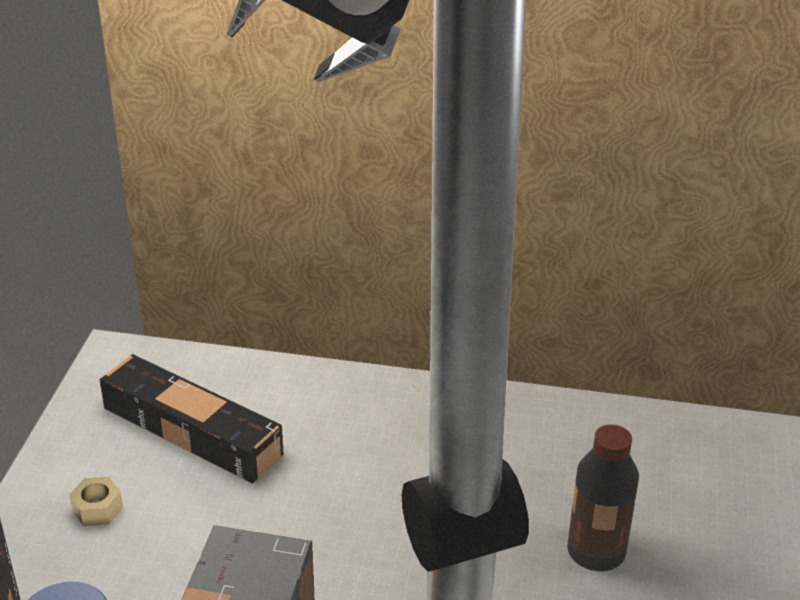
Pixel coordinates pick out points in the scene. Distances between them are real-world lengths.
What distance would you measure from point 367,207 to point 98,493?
42.6cm

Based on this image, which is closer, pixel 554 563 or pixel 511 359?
pixel 554 563

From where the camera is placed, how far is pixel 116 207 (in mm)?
3197

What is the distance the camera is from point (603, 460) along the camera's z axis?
103.5 centimetres

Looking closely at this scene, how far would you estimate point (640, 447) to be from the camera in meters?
1.215

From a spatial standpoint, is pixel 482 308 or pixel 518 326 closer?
pixel 482 308

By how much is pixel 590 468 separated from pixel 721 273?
1.290ft

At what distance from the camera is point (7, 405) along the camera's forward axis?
8.548 feet

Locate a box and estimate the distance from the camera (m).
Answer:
(193,417), 1.183 m

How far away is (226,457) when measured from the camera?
117.2 cm

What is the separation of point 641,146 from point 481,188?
2.009ft

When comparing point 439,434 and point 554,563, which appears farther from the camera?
point 554,563

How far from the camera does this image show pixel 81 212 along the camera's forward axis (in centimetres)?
317.7

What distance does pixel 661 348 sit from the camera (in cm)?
142.2

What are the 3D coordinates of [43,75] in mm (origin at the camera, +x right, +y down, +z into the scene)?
(-1037, -653, 3757)

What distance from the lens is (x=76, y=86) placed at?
145.85 inches

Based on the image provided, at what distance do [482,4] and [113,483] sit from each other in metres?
0.653

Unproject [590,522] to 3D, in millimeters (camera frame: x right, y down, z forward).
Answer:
(157, 183, 1062)
